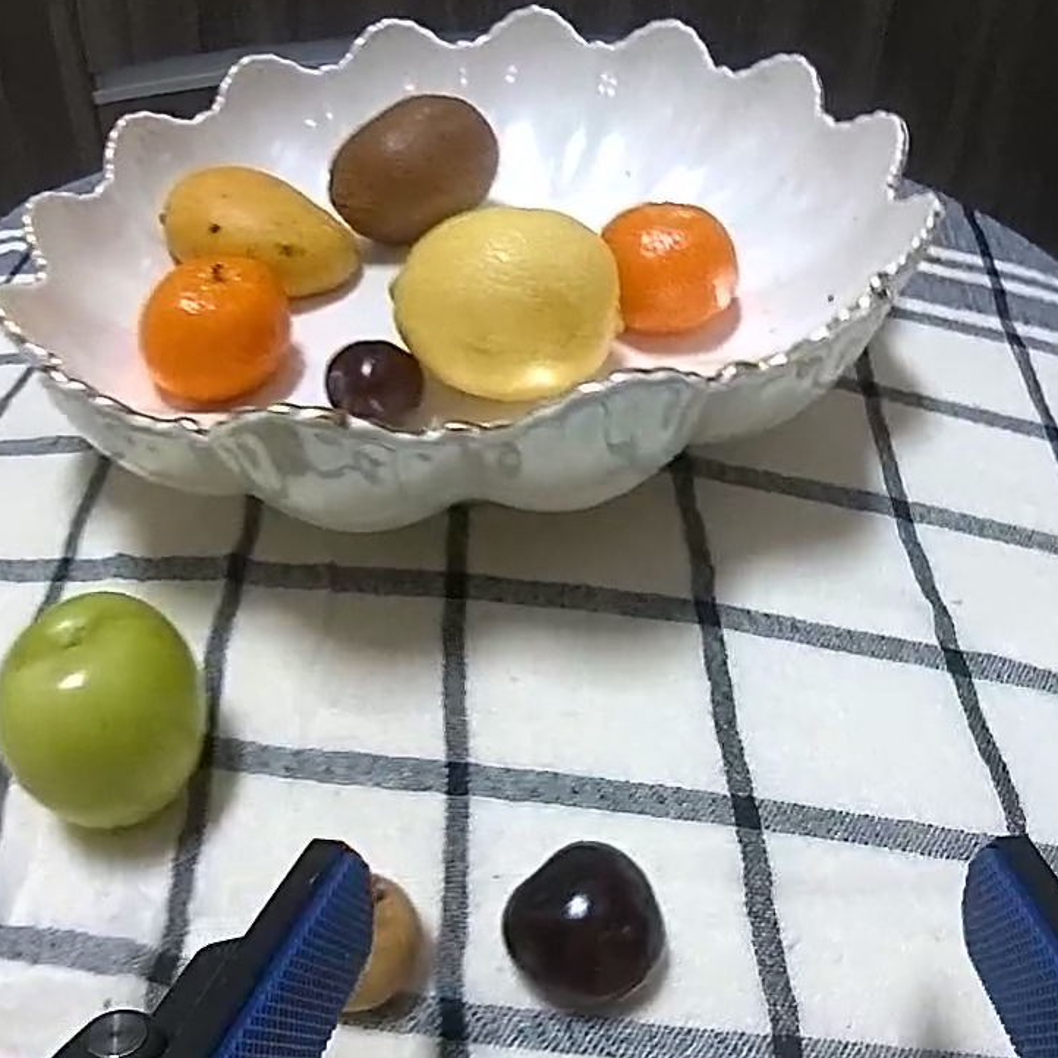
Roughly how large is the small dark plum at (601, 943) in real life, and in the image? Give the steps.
Real size ≈ 2.8 cm
Endpoints: (536, 871), (641, 986)
Size in the image = √((641 - 536)² + (986 - 871)²) = 156 px
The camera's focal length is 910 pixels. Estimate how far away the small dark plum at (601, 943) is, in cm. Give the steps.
Distance from the camera = focal length · real size / size in the image = 910 · 2.8 / 156 = 16.3 cm
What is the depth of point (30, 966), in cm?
14.4
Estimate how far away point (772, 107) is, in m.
0.30
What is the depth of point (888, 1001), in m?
0.16
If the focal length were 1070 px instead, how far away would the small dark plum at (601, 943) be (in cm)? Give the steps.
Distance from the camera = focal length · real size / size in the image = 1070 · 2.8 / 156 = 19.2 cm
